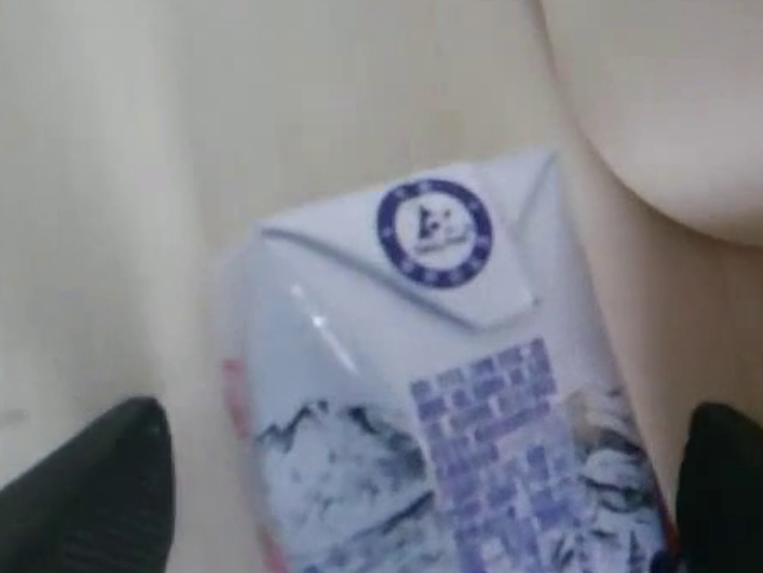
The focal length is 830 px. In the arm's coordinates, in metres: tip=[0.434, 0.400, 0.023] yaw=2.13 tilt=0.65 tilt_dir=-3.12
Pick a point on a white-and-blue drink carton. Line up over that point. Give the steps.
White-and-blue drink carton: at (455, 426)
Where the gripper would land: (430, 458)
Offset right in the image ≈ -0.011 m, ignoring height (the point only appears right of the landing spot because of the viewpoint)
Offset up in the image ≈ 0.006 m
Image right, in the arm's axes = (cos(yaw), sin(yaw)) = (cos(2.13), sin(2.13)) = (-0.531, 0.848)
Image up, in the arm's axes = (-sin(yaw), cos(yaw)) = (-0.848, -0.531)
Move = offset right × image right + offset up × image up = -0.011 × (-0.531, 0.848) + 0.006 × (-0.848, -0.531) = (0.001, -0.013) m
Goal = tip + move = (0.434, 0.400) + (0.001, -0.013) = (0.435, 0.387) m
Distance to move = √(0.001² + (-0.013)²) = 0.013 m
Lined up already (within 0.02 m)? 0.013 < 0.02, so yes
